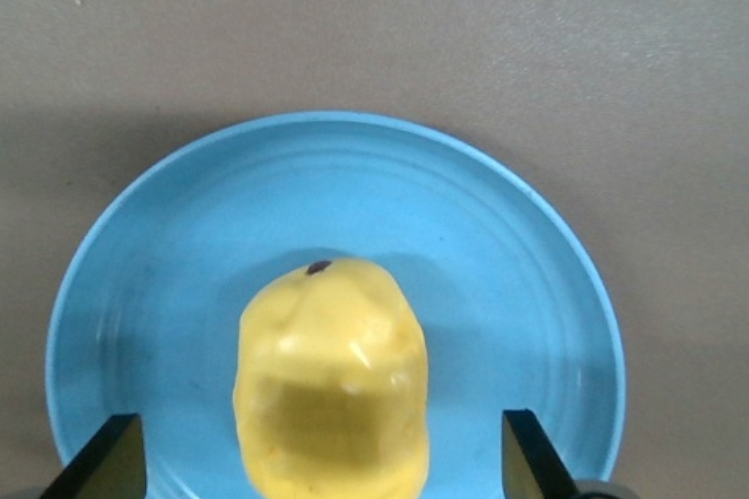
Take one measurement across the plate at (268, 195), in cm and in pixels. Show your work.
True size ≈ 19.0 cm
Edges: (49, 346), (620, 346)
Size in the image = 620 - 49 = 571 px
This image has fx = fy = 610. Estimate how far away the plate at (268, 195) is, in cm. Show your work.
Distance from the camera = focal length * true size / size in the image = 610 * 19.0 / 571 = 20.3 cm
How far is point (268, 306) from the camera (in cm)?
17.7
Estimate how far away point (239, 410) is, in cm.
17.8
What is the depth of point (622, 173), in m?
0.21
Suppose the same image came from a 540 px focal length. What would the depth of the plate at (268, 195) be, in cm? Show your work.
Distance from the camera = focal length * true size / size in the image = 540 * 19.0 / 571 = 18.0 cm
